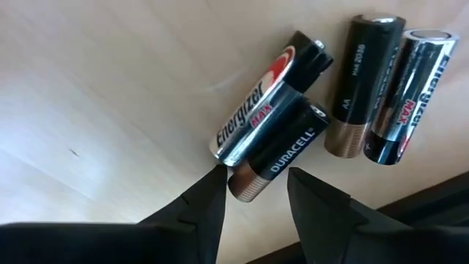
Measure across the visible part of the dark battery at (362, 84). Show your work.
Real size ≈ 1.7 cm
Opposite edges: (338, 79), (385, 90)
Apparent size = sqrt((385 - 338)^2 + (90 - 79)^2) = 48 px
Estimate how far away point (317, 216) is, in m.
0.076
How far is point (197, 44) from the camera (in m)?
0.077
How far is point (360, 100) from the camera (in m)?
0.082
